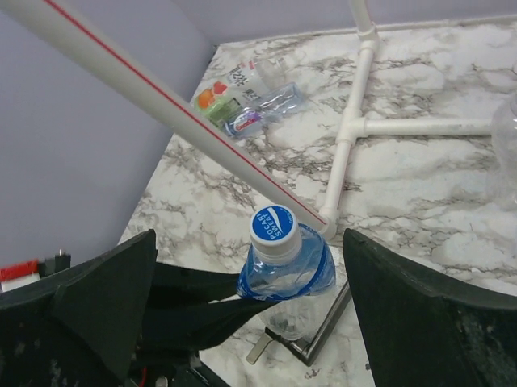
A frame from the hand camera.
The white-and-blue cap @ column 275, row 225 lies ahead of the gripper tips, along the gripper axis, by 1.0 inches.
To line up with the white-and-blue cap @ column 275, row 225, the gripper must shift right.
